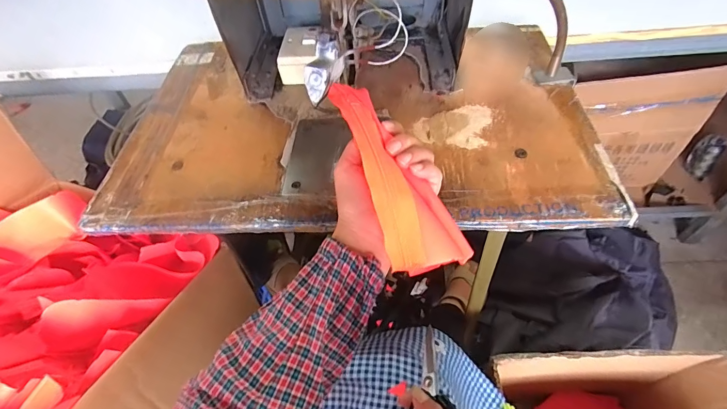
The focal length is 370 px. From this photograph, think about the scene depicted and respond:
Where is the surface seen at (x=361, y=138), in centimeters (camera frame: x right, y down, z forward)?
(-0.2, -5.6, 30.9)

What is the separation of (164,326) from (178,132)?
0.256m

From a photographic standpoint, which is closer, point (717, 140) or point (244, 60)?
point (244, 60)

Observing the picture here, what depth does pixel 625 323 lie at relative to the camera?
98.1cm

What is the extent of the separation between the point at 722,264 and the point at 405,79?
4.163 ft

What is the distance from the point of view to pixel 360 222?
32.6 cm

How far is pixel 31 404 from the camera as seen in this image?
340 millimetres

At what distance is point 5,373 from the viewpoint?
0.381 m

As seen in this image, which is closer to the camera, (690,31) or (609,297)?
(690,31)

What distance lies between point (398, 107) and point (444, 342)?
34.4cm

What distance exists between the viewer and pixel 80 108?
156.1 cm

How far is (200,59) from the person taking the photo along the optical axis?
2.017ft

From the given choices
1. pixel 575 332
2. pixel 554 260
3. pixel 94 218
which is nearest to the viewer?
pixel 94 218

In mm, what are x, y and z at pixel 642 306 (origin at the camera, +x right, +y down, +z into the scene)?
(752, 275, 996)

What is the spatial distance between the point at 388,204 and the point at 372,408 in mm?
265

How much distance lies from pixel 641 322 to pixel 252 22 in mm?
1148

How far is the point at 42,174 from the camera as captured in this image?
609 mm

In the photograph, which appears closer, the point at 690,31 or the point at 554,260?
the point at 690,31

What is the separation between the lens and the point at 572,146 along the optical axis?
43.9cm

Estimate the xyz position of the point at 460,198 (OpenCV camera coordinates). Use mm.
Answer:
(106, -6, 403)

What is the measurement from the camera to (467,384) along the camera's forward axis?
528 mm

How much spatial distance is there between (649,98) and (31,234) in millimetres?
1203

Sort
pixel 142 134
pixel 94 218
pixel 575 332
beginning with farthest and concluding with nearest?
pixel 575 332
pixel 142 134
pixel 94 218
